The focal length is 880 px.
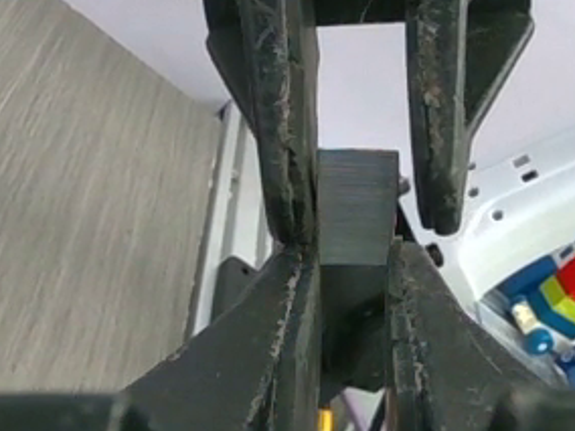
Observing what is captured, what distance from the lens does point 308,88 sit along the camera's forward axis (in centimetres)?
13.4

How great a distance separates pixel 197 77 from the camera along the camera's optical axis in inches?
28.82

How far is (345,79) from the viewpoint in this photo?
75.8 cm

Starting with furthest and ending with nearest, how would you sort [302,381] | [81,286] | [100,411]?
[81,286], [302,381], [100,411]

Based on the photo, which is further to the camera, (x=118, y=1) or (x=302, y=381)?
(x=118, y=1)

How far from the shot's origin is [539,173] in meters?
0.44

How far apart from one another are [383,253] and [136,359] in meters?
0.37

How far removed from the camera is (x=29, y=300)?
460 mm

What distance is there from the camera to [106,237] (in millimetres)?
533

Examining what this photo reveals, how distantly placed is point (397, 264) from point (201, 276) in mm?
460

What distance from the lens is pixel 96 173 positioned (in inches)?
22.33

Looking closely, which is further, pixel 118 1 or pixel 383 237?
pixel 118 1

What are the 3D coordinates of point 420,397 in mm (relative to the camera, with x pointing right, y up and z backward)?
(12, -17, -81)

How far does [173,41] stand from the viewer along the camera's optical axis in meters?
0.71

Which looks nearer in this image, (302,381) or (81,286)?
(302,381)

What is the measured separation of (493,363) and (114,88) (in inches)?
23.15

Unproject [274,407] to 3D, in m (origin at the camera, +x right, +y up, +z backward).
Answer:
(-0.001, -0.017, -0.082)

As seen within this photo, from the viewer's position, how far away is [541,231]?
0.44 metres

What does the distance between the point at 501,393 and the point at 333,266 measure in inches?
2.32

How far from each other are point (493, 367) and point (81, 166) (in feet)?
1.63

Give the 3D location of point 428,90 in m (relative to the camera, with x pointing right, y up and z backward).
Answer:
(0.021, 0.018, -0.125)

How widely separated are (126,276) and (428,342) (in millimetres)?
445

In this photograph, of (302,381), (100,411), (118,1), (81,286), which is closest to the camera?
(100,411)
